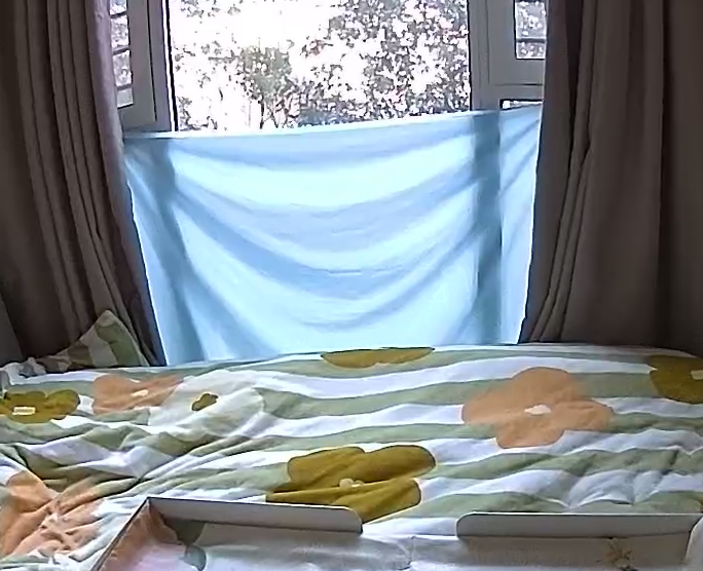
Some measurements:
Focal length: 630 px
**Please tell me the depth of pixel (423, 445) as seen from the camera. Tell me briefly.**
Pixel (423, 445) is at a depth of 1.11 m.

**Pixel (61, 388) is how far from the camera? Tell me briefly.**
The distance between the lens and pixel (61, 388) is 1.47 m.

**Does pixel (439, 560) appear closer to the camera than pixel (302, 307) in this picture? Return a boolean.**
true

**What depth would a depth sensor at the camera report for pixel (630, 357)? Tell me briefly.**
The camera sees pixel (630, 357) at a depth of 1.33 m.

